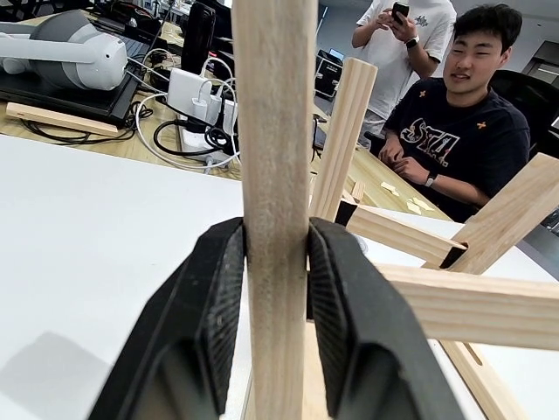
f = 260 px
If you measured from the camera, how much farther would the surface at [458, 53] be than the surface at [324, 367] in centimetres? Answer in JSON.
Answer: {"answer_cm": 79.3}
distance camera the wooden leg located at [275, 105]
In centimetres, please. Answer in JSON.
Answer: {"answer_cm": 7.6}
distance from camera to the surface at [265, 404] in centimetres? Answer in JSON.
Answer: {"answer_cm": 11.9}
I'd like the distance from the camera to the surface at [203, 249]. In centimetres, please. Answer in JSON.
Answer: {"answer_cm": 7.5}
How far do you reckon the wooden leg located at [275, 105] is from the surface at [114, 157] in centimetres? Answer in JSON.
Answer: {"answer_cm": 39.2}
